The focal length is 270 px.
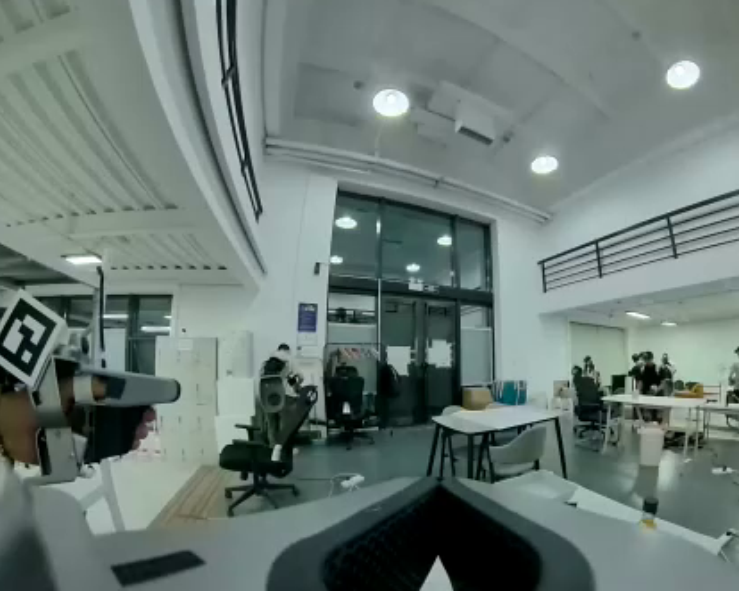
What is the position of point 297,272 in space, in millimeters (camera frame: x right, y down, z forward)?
(-1212, -398, 4722)

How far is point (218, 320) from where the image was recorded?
4.309 metres

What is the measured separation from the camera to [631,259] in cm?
344.5

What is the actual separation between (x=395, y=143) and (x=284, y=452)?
562.8 cm

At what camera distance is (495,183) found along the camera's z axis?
18.820 ft

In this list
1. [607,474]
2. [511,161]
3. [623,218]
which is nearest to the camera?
[607,474]

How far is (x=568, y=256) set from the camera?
4950 mm

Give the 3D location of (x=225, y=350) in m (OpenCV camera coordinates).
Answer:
(-2.079, 0.717, 3.810)

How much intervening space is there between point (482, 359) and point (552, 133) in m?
5.039

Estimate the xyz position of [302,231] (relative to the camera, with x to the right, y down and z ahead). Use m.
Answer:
(-1.177, -1.124, 4.914)

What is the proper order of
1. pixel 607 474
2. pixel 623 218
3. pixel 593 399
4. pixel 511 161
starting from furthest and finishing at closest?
pixel 511 161, pixel 623 218, pixel 593 399, pixel 607 474

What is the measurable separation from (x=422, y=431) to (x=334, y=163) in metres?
5.113

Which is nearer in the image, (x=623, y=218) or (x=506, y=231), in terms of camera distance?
(x=623, y=218)

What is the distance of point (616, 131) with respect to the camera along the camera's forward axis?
3627mm

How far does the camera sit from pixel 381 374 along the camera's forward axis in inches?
184.82

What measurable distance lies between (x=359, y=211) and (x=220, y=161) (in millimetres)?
3782

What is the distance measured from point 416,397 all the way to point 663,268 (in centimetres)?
493.1

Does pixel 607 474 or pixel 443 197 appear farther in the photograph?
pixel 443 197

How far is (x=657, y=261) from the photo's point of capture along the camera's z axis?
9.379 feet

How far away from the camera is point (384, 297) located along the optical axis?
5.199 metres

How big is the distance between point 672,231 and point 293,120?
708.4 cm

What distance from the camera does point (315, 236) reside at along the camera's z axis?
4.931 m
